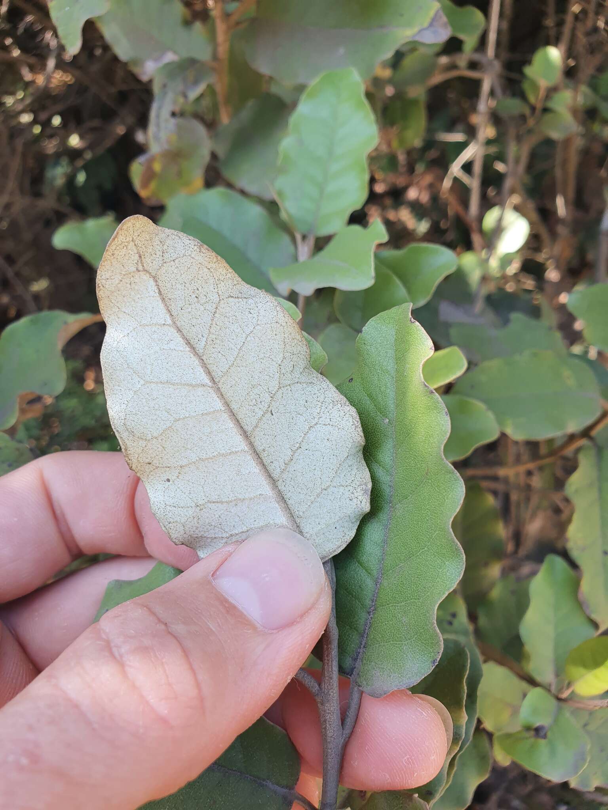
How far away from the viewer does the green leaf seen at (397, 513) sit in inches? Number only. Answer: 4.6
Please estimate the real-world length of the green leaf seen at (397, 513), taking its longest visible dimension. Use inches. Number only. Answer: 2.2
